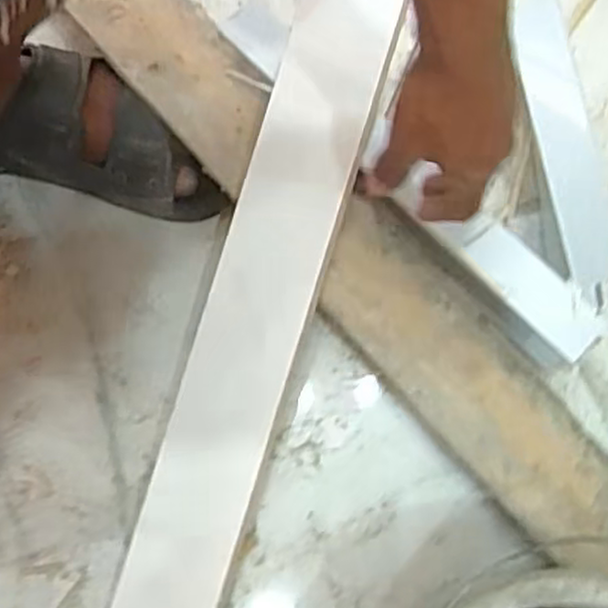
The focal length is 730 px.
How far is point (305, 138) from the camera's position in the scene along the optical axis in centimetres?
50.8

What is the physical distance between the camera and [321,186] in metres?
0.51

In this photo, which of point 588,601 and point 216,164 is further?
point 216,164

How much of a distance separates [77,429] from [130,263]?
0.13 meters

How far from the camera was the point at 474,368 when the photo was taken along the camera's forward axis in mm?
532

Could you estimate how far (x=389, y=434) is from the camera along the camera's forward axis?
559 mm

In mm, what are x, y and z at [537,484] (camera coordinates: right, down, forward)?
(163, 126, 509)

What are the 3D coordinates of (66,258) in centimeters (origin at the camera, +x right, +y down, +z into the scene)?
(-19.0, -3.7, 60.0)

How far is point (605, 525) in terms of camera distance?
1.646ft

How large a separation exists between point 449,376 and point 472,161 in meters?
0.20

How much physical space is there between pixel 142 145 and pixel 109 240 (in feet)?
0.29

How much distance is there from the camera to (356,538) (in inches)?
21.33

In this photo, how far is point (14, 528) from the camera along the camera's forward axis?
55.9 centimetres

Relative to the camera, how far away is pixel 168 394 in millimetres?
570

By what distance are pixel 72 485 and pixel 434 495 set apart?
0.884ft

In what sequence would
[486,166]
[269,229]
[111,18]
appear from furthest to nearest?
[111,18]
[269,229]
[486,166]

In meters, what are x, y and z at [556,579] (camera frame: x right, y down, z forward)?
(0.135, 0.147, 0.391)

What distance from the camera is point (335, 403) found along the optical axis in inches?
22.18

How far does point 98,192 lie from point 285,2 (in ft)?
0.77

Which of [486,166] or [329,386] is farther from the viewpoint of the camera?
[329,386]

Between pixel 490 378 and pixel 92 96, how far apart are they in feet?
1.20

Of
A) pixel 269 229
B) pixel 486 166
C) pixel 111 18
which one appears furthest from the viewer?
pixel 111 18
